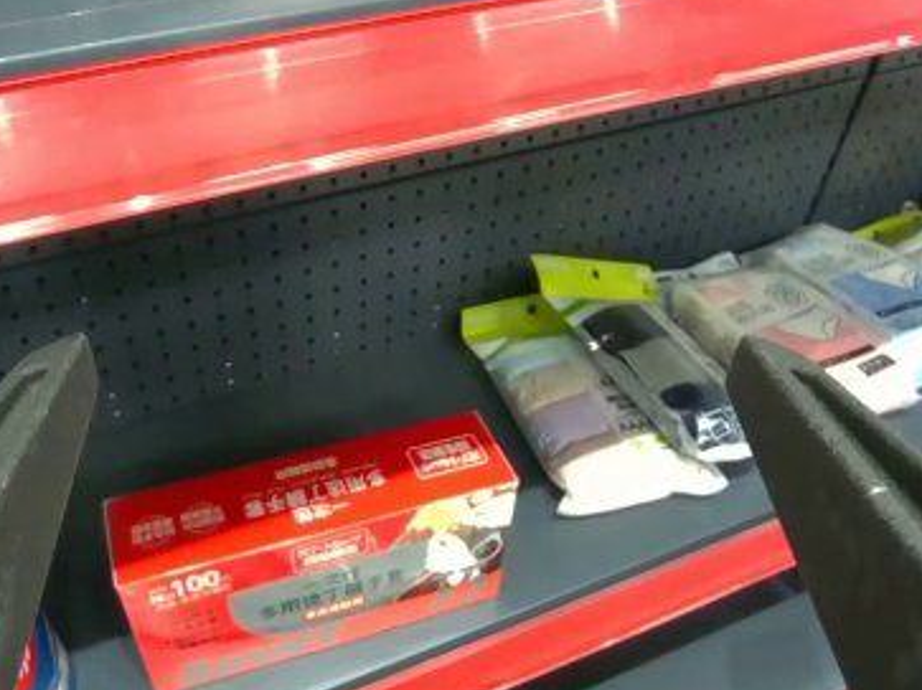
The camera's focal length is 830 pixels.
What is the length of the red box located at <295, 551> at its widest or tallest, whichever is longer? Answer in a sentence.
The true length of the red box located at <295, 551>, not its pixel size, is 23.6 centimetres.

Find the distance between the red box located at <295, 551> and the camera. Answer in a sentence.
From where the picture was taken, the red box located at <295, 551> is about 47.2 centimetres away.

